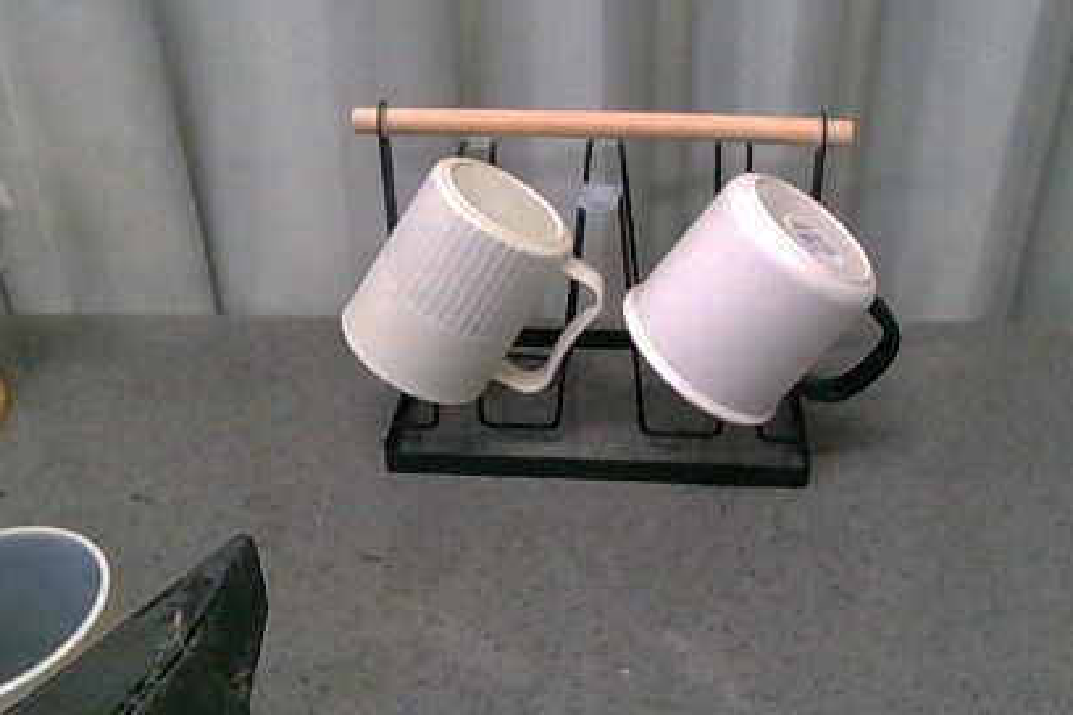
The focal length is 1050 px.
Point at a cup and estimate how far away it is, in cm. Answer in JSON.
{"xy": [466, 264], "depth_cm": 47.5}
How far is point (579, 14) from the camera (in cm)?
60.2
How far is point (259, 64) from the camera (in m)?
0.624
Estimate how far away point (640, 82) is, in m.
0.647
